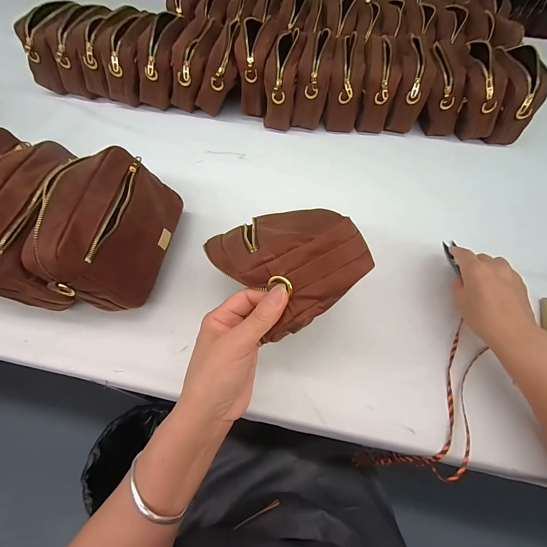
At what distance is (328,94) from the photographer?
0.52 metres

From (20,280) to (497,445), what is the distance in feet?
1.75

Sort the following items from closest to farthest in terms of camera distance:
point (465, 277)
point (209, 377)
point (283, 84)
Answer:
1. point (209, 377)
2. point (465, 277)
3. point (283, 84)

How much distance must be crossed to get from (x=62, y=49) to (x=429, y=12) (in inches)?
31.50

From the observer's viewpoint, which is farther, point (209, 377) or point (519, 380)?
point (519, 380)

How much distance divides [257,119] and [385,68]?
26.4 centimetres

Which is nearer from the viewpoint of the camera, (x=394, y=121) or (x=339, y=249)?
(x=339, y=249)

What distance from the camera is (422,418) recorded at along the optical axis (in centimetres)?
29.6

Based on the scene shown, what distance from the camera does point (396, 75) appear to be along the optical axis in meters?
0.50

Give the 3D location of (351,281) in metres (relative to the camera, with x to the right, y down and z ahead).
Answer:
(0.063, 0.006, 0.220)

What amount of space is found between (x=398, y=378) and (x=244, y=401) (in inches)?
7.73

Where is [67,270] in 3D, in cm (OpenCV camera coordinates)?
(-19.5, -0.3, 25.9)

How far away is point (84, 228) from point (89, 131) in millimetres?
404

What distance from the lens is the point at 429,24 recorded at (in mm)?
619

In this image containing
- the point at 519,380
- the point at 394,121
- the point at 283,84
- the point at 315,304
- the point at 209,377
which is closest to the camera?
the point at 209,377

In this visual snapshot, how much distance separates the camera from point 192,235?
1.341 feet

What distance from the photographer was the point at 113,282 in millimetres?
296

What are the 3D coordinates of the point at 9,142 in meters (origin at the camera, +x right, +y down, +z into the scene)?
(-0.338, -0.167, 0.350)

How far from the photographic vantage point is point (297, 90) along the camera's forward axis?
0.52 m

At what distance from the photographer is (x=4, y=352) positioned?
0.32 m

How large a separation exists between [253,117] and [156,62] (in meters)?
0.20

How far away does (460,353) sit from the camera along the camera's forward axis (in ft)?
1.09

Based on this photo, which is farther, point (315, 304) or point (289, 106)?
point (289, 106)
